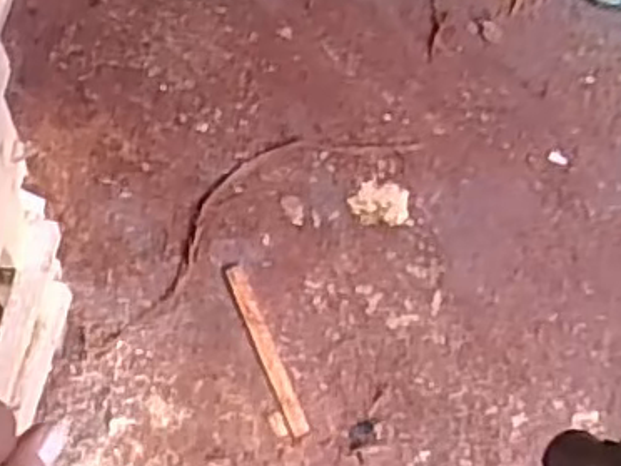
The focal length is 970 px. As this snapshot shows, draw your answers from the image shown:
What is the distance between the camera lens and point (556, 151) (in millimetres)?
1521

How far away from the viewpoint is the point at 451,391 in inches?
54.20

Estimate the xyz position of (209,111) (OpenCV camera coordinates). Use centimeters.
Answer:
(-15.1, -18.2, 143.5)

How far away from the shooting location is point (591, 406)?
4.612ft

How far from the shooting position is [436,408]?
1364mm

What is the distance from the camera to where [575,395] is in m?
1.411

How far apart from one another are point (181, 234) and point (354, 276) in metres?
0.256

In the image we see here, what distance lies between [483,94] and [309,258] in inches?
15.07

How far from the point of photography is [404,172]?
57.71 inches

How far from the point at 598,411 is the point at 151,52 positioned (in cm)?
82.7

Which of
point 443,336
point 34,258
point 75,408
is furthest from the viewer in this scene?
point 443,336

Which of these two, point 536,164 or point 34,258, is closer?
point 34,258

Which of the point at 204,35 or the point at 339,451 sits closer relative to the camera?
the point at 339,451

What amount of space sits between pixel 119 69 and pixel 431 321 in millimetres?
592

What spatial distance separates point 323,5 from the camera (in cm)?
153.4

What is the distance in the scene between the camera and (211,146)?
1.418 meters

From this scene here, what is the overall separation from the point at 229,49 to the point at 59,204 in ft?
1.175

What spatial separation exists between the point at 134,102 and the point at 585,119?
0.693m

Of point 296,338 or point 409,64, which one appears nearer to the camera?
point 296,338

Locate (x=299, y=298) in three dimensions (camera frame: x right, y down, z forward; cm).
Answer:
(-1.6, 9.2, 137.6)

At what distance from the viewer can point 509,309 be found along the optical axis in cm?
142.8

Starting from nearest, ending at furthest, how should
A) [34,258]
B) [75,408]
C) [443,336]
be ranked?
[34,258] → [75,408] → [443,336]

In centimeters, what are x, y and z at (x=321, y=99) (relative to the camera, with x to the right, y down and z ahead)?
(1.5, -20.2, 147.9)
